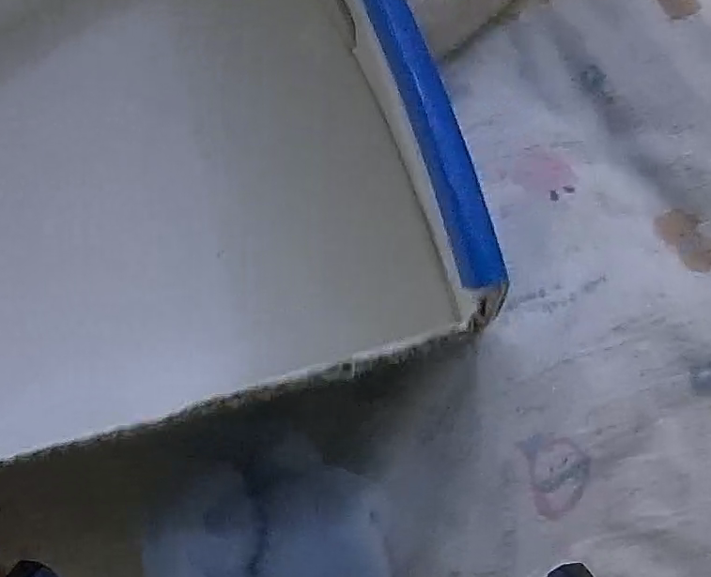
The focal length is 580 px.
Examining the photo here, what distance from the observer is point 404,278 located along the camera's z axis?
0.192m

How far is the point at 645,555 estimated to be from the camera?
0.142m

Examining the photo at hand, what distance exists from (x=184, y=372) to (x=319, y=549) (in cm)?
9.7

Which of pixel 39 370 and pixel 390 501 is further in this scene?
pixel 39 370

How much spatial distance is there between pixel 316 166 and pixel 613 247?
0.343 ft

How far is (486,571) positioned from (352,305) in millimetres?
95

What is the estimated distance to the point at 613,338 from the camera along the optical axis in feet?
0.548

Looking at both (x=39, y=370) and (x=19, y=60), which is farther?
(x=19, y=60)

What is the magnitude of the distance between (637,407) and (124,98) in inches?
8.81

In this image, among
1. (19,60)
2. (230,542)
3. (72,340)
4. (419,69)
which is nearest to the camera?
(419,69)

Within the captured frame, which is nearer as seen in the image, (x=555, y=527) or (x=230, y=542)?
(x=230, y=542)

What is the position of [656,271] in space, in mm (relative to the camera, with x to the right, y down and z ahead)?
(98, -10, 172)

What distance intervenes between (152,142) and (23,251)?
7.5 centimetres

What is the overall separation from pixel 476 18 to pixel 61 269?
0.645 feet

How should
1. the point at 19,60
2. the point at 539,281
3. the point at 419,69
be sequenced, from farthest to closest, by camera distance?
the point at 19,60 > the point at 539,281 > the point at 419,69

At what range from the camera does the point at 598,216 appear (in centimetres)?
18.4

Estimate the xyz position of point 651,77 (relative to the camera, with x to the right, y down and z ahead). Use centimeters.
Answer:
(11.5, -8.8, 19.6)

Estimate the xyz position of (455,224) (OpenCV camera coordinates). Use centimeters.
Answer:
(1.3, -0.8, 7.2)

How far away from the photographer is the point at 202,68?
0.709 feet

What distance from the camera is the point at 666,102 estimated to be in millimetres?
191

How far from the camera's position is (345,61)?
204mm

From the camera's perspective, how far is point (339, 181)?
199mm

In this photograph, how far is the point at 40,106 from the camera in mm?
232
